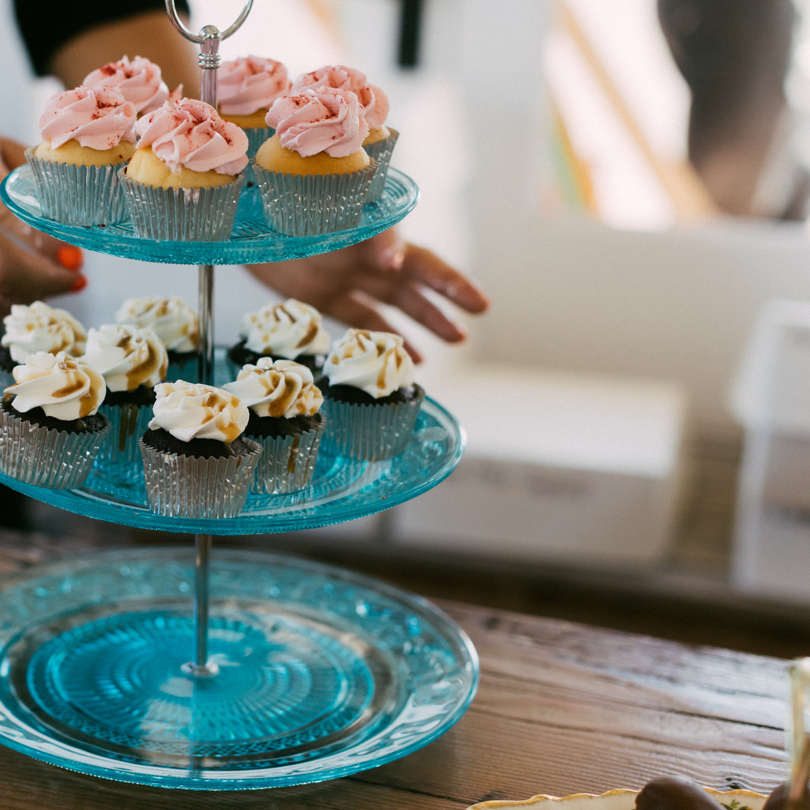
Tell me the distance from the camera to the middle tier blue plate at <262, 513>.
roughly 96.8 centimetres
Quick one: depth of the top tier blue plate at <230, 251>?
roughly 93.8 centimetres
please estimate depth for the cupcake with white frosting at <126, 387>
roughly 105.2 centimetres
